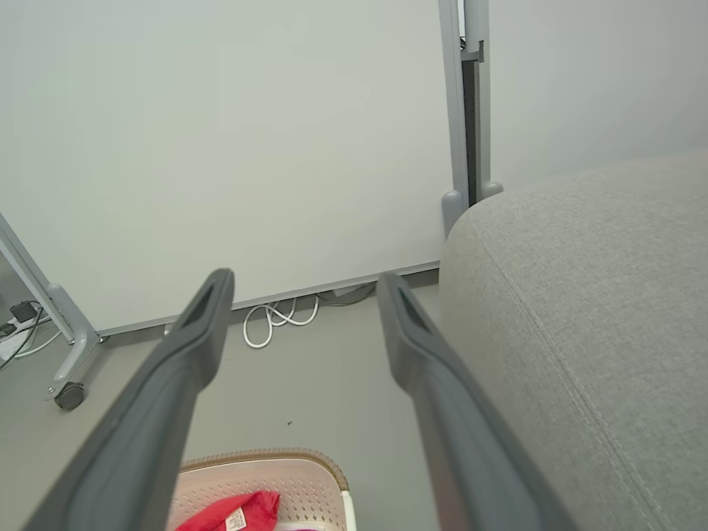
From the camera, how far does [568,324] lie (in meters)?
0.29

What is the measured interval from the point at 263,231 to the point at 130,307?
41.5cm

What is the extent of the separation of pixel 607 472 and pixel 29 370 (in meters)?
1.30

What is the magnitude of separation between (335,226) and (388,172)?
156mm

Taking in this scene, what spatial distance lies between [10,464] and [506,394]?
973mm

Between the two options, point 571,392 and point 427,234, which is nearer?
point 571,392

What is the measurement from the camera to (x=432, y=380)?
2.88 inches

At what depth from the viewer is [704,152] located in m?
0.44

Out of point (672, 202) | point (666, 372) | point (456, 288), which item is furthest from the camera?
point (456, 288)

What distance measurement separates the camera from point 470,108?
690 mm

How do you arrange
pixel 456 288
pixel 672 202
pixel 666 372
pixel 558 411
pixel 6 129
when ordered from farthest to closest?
pixel 6 129 → pixel 456 288 → pixel 672 202 → pixel 558 411 → pixel 666 372

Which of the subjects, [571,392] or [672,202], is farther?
[672,202]

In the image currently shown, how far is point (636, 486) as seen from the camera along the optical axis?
0.20 meters

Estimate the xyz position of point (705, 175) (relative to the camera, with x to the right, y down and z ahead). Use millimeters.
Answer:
(351, -90, 384)

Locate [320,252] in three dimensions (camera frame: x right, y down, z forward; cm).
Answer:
(-7.8, -2.9, 81.5)

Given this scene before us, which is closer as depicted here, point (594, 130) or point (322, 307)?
point (594, 130)

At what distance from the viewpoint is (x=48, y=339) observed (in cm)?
103.6

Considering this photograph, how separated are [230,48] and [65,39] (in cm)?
28.7

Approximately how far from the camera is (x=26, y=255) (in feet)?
2.44

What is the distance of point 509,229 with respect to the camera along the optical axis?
1.349 feet

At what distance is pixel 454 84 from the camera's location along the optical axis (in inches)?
25.93

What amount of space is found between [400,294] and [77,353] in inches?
40.55

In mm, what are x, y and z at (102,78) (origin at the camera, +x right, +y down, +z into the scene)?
(-448, -336, 579)
